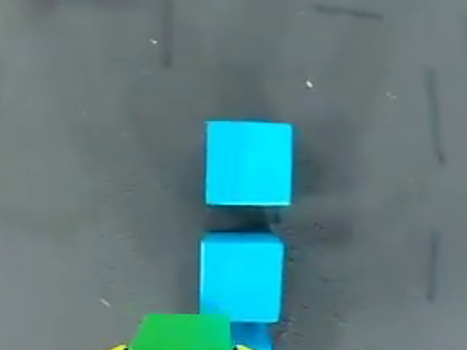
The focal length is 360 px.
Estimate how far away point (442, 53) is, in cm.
13.7
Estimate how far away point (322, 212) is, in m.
0.152
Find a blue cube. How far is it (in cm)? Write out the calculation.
Location: (247, 154)
Opposite edges: (207, 163), (292, 163)
Size in pixels = 292 - 207 = 85 px
Actual size ≈ 3.0 cm
Distance from the camera = focal length × actual size / size in pixels = 360 × 3.0 / 85 = 12.7 cm
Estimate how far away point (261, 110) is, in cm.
15.0
